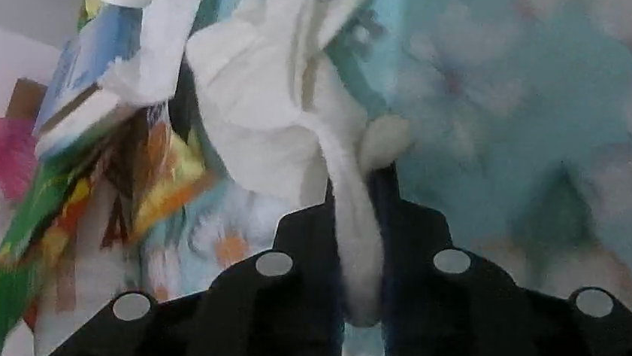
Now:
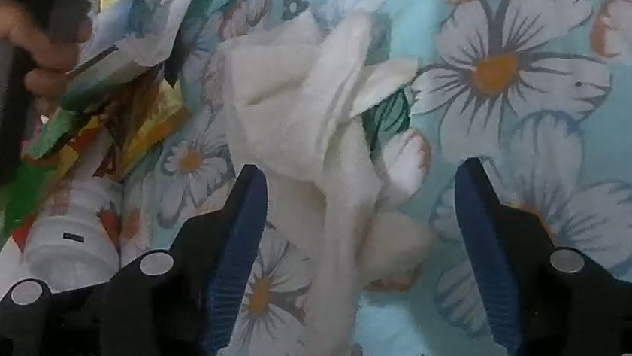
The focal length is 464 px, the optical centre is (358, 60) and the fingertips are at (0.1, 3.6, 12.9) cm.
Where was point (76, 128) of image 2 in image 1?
[59, 203]
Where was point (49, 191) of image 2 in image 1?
[44, 280]
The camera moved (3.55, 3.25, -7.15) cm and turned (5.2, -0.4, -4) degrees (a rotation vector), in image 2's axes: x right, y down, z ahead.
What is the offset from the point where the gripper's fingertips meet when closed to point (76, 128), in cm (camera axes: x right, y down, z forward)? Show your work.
In image 1: (59, 203)
Lens distortion: large, but it mostly cancels out here
With the camera's turn undone = (59, 203) rotated by (-5.2, 0.4, 4) degrees = (43, 228)
Shift in y = 228 − 128 = 100 px
Pixels from centre = 228 − 60 = 168 px
Depth = (focal length × move down − pixels from centre × move ahead) ÷ shift = (464 × 3.25 − 168 × (-7.15)) ÷ 100 = (1508 − (-1201.2)) ÷ 100 = 2709.2 ÷ 100 = 27.1 cm
Right of the camera ≈ -19.2 cm
Down from the camera ≈ 4.6 cm
Offset = (right, down, depth) − fingertips = (-19.2, 4.6, 27.1) − (0.1, 3.6, 12.9) = (-19.3, 1.0, 14.2) cm
Between the fingers? no
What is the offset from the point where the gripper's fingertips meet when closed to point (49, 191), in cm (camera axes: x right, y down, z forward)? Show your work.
In image 1: (44, 280)
Lens distortion: too large to triangulate
Estimated depth ≈ 23.8 cm
Right of the camera ≈ -19.7 cm
Down from the camera ≈ 8.3 cm
Offset = (right, down, depth) − fingertips = (-19.7, 8.3, 23.8) − (0.1, 3.6, 12.9) = (-19.8, 4.7, 10.9) cm
Between the fingers? no
